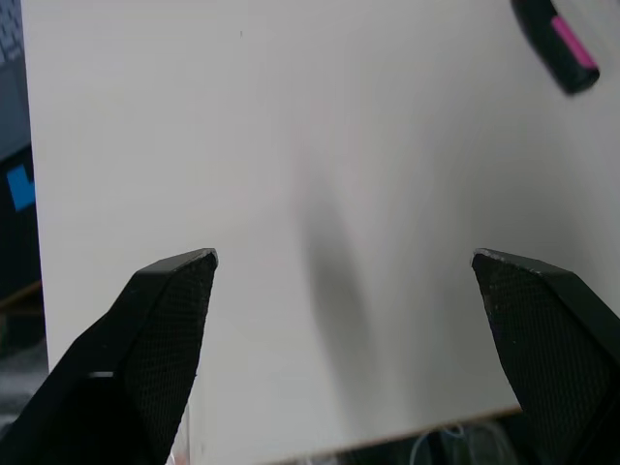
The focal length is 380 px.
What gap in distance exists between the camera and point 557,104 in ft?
0.517

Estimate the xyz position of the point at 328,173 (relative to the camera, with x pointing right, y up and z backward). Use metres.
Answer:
(0.008, 0.025, -0.169)

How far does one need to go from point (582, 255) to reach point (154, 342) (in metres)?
0.151

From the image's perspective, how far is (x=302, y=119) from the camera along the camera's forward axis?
0.177 meters

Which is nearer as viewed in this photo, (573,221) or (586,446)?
(586,446)

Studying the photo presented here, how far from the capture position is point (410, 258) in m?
0.153

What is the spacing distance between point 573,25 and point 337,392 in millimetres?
186

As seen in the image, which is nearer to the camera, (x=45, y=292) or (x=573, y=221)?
(x=573, y=221)

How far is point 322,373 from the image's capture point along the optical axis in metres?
0.151

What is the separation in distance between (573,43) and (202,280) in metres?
0.176

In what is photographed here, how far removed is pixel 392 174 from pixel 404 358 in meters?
0.075

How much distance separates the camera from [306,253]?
6.37 inches

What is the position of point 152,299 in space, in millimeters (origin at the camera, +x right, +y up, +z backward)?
(-27, -12, -65)

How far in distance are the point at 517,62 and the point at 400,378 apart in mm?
143

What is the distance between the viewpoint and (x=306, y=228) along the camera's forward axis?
0.164m

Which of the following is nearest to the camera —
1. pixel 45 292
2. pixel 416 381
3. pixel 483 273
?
pixel 483 273

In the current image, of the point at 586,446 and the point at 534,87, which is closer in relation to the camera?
the point at 586,446

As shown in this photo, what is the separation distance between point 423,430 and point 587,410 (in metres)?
0.096

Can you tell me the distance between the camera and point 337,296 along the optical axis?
0.156m

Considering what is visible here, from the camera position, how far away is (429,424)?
0.458 ft

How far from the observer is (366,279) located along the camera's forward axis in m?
0.155

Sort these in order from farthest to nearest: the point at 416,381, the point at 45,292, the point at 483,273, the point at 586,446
the point at 45,292, the point at 416,381, the point at 483,273, the point at 586,446

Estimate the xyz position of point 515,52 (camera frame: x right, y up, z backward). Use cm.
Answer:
(9.0, 7.8, -16.5)
